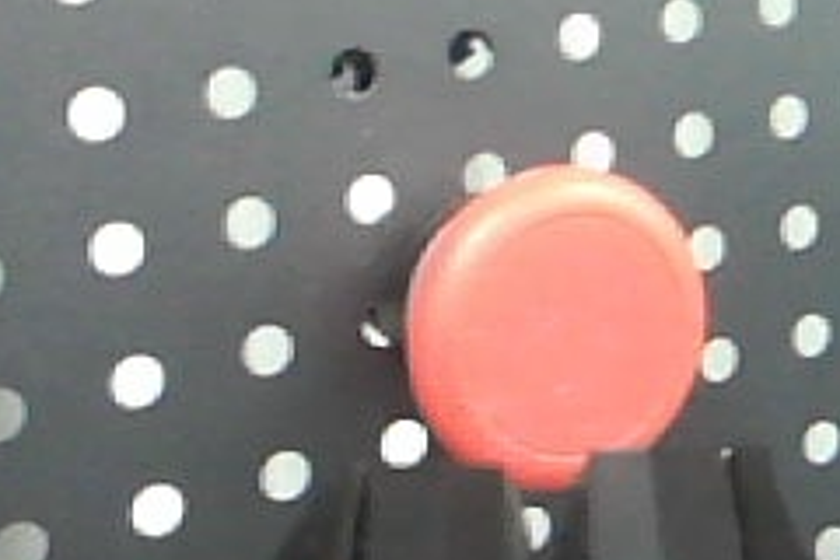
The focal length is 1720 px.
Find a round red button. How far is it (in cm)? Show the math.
Position in the image: (561, 288)
Edge pixels: (417, 394), (692, 256)
Span in pixels = √((692 - 417)² + (394 - 256)²) = 308 px
Actual span ≈ 3.9 cm
Distance = focal length · actual span / span in pixels = 1720 · 3.9 / 308 = 21.8 cm
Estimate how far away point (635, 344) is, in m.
0.216
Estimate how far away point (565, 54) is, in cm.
22.6
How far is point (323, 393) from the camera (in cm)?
21.7
